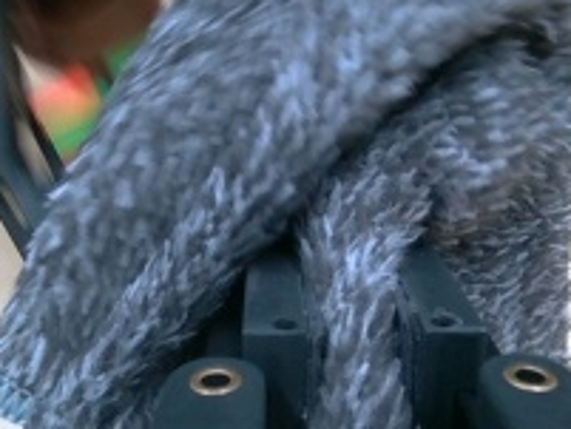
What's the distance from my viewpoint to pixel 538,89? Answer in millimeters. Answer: Depth: 91mm.
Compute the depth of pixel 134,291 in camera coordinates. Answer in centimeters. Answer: 8.6cm, roughly.
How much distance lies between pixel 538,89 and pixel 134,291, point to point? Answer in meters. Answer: Roughly 0.065m in a straight line.
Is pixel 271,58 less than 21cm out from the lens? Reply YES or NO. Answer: YES
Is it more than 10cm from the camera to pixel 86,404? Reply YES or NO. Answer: NO
